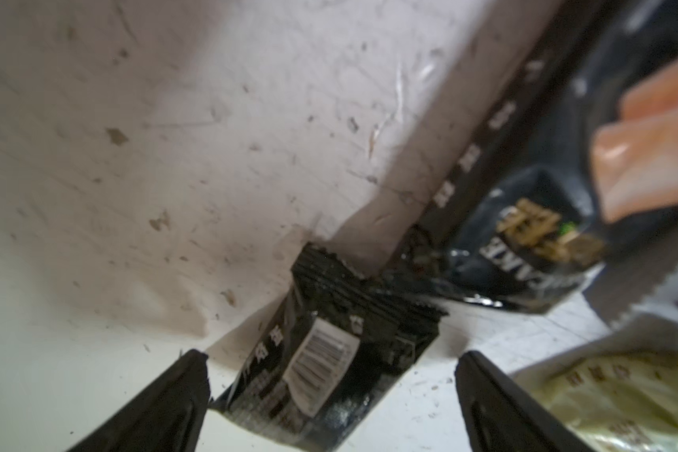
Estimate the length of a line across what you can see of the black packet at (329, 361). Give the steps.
Real size: about 4.1 cm
Edge pixels: (267, 324), (384, 394)
Size in pixels = sqrt((384 - 267)^2 + (394 - 324)^2) = 136 px
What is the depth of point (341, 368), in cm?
7.4
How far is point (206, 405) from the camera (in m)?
0.095
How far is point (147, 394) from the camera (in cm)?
7.1
